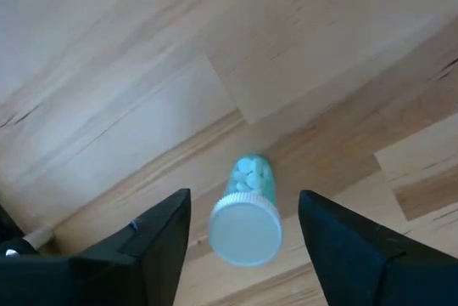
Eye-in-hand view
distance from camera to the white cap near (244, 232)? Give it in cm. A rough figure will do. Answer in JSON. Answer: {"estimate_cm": 9}
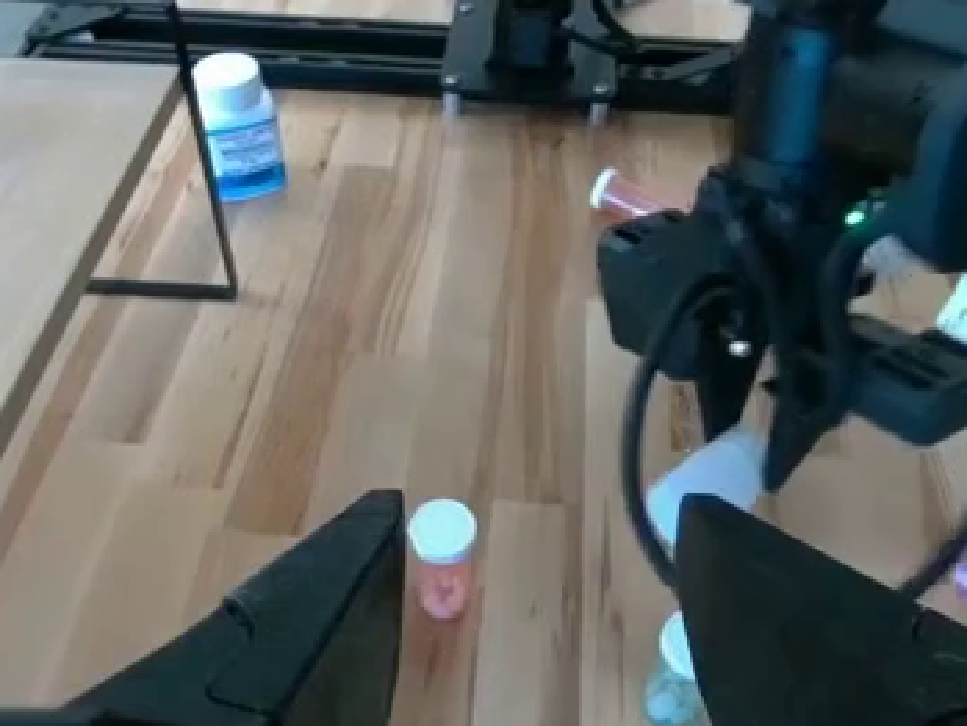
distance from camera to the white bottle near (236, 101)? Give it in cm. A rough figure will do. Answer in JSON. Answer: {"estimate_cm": 53}
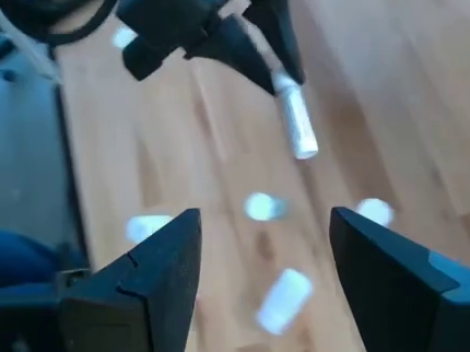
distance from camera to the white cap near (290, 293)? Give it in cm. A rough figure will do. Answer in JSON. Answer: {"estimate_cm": 37}
